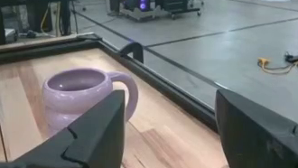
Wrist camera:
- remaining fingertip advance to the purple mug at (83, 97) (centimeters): 19.7
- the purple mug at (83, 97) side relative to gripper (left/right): left
